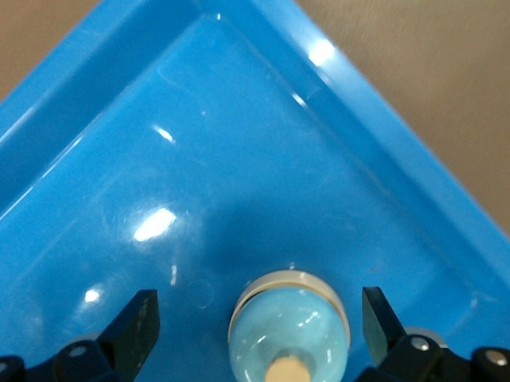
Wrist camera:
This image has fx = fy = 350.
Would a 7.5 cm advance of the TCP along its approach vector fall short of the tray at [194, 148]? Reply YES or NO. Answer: NO
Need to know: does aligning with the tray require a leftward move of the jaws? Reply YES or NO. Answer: YES
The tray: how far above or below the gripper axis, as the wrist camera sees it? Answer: 6.7 cm up
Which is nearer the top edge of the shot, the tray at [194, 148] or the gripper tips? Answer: the tray at [194, 148]
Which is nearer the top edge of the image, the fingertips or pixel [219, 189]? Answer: pixel [219, 189]
